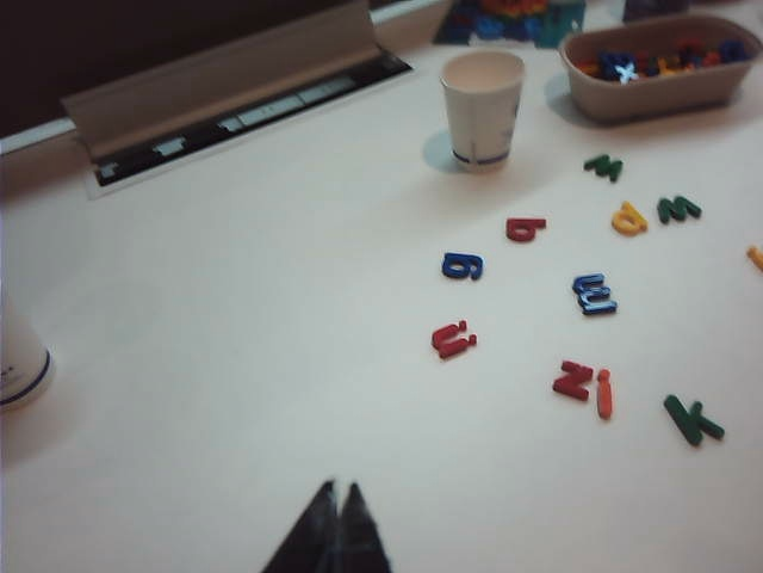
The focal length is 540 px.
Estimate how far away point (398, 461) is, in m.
0.326
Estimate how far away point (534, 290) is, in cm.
40.5
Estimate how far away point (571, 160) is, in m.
0.503
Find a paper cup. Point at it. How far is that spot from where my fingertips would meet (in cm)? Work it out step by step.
Where the fingertips would meet: pixel (338, 505), depth: about 9.5 cm
Paper cup: pixel (481, 80), depth: about 48.6 cm
Forward = object depth - fingertip depth = 48.6 - 9.5 = 39.1 cm
Right of the fingertips: about 8.9 cm
Down from the fingertips: about -22.3 cm
Distance = sqrt(forward^2 + right^2 + down^2) = sqrt(39.1^2 + 8.9^2 + (-22.3)^2) = 45.9 cm
